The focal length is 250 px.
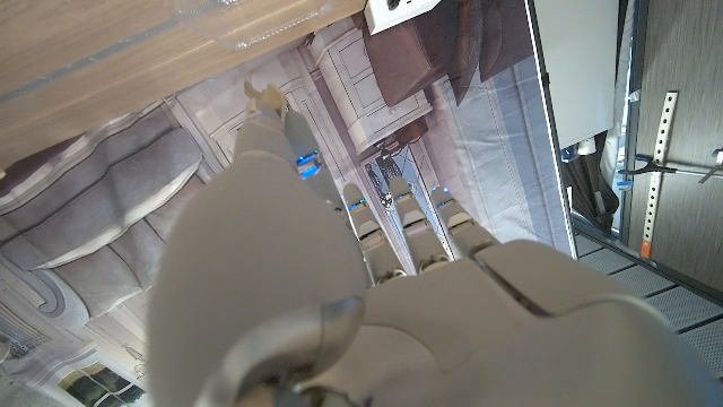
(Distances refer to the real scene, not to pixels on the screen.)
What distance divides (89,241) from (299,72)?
2.298 feet

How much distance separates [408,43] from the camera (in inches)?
22.66

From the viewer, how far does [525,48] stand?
591mm

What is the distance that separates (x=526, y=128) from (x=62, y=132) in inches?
41.63

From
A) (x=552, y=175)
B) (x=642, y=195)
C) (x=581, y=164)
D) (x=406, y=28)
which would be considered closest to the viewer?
(x=406, y=28)

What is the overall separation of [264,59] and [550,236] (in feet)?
2.996

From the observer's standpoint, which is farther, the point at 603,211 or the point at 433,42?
the point at 603,211

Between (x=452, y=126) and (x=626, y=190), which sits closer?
(x=452, y=126)

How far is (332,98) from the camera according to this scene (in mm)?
598

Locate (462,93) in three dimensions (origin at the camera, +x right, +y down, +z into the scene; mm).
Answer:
(260, -270, 624)

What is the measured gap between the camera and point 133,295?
748 mm

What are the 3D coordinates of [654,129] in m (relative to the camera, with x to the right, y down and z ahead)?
(1.584, -0.403, 1.344)

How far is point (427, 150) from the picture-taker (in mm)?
656

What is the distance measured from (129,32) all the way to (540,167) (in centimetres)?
87.6

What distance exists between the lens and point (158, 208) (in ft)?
2.028

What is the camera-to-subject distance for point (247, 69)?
0.562 meters

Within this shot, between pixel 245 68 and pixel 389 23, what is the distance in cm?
32.5

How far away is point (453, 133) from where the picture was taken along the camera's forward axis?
0.649 metres

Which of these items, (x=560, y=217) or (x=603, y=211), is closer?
(x=560, y=217)

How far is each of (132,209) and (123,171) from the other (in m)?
0.086

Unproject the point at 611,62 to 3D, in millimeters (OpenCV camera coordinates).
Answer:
(1325, -714, 1314)

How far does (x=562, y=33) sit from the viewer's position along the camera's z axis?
4.013ft

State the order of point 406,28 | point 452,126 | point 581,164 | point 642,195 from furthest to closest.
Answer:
point 581,164, point 642,195, point 452,126, point 406,28
